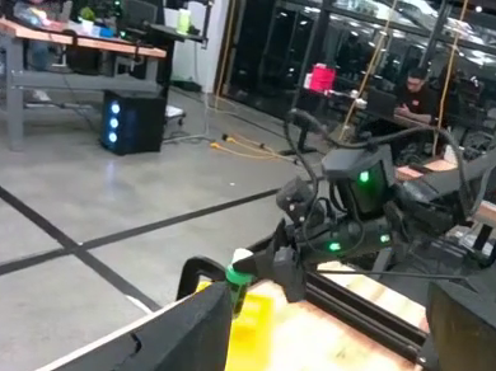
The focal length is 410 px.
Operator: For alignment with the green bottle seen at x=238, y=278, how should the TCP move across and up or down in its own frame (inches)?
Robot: 3.6 inches left / 7.6 inches down
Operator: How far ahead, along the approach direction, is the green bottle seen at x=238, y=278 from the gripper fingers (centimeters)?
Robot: 39.6 centimeters
